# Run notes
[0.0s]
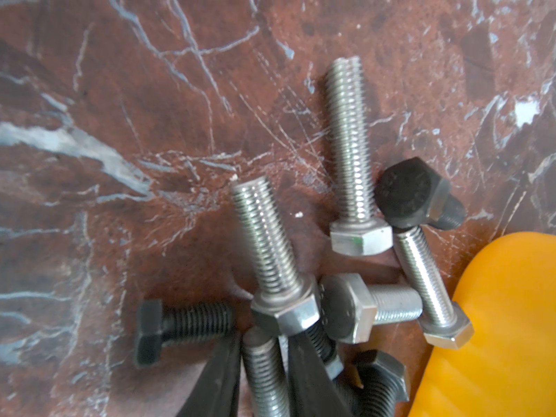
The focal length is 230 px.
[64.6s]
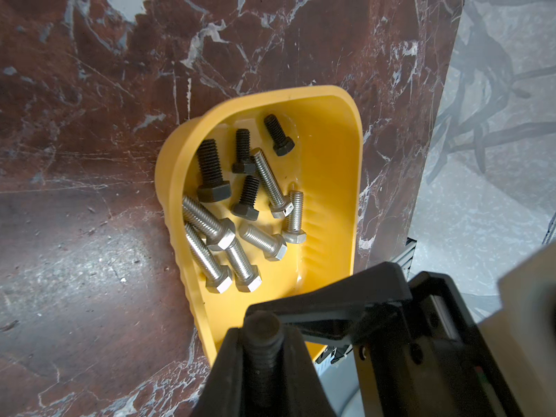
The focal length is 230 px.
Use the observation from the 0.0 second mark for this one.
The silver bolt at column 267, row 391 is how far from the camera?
8.8 cm
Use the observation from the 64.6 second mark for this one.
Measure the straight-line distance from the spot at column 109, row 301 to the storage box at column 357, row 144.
21.6 cm
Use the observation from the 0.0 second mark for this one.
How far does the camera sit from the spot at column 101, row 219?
7.1 cm
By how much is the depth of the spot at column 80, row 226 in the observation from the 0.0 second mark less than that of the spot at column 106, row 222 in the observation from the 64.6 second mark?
7.1 cm
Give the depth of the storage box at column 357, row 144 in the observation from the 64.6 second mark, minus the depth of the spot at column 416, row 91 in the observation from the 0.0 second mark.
9.1 cm
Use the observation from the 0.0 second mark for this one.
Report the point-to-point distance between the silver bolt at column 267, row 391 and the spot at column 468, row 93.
15.3 cm
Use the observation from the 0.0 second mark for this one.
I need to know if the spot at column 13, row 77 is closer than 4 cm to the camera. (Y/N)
N
